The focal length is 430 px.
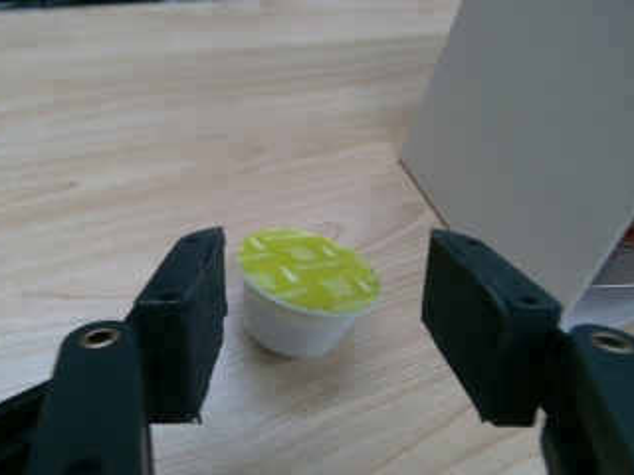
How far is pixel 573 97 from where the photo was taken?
15.0 cm

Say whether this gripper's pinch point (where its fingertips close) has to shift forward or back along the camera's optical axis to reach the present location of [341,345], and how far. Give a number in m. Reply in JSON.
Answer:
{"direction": "forward", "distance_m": 0.062}

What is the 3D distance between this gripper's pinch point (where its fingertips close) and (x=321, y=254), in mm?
43

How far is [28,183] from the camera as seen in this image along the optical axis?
19.6cm

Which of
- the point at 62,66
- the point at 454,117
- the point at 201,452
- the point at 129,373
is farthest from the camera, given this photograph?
the point at 62,66

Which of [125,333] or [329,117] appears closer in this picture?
[125,333]

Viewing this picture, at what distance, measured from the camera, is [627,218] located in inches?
5.64

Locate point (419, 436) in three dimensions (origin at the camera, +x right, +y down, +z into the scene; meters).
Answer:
(0.037, 0.073, 0.160)

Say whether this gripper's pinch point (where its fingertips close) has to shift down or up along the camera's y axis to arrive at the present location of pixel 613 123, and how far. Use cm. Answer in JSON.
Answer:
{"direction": "up", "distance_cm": 4.3}

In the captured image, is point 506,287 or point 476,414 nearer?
point 506,287

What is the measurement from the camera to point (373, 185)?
23.7 centimetres

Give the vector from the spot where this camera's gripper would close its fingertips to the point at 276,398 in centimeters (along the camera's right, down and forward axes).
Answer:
(-1.6, 5.2, 4.4)

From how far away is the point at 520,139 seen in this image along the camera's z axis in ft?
0.570

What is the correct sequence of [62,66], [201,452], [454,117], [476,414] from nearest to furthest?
[201,452], [476,414], [454,117], [62,66]

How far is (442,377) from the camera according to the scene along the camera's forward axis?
17.6 cm

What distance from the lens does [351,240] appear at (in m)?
0.210

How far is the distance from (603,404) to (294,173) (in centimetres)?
18.9

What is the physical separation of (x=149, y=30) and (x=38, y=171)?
0.483 feet

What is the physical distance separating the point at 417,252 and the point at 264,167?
0.297ft

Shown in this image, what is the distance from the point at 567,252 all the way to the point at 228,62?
229 millimetres

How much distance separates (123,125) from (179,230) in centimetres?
8.2

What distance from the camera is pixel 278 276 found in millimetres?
144

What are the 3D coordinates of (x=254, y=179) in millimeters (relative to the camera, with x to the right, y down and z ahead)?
(-33, -31, 224)

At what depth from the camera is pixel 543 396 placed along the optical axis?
7.5 centimetres

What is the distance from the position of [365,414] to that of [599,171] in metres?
0.116

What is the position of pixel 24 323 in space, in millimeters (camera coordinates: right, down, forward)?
(-113, 33, 156)

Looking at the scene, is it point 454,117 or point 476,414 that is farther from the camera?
point 454,117
